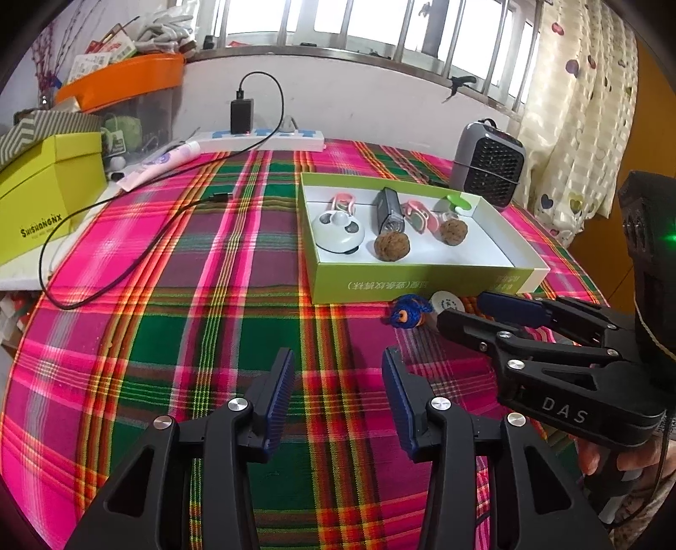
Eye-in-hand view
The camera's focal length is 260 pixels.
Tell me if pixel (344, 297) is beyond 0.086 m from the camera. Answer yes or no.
Yes
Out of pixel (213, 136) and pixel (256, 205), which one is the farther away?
I'd go with pixel (213, 136).
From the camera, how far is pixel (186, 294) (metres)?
Estimated at 0.162 m.
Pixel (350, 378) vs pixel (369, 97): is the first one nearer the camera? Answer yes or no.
Yes
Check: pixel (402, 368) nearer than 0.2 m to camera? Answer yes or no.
Yes
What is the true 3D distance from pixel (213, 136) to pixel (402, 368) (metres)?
About 0.480 m.
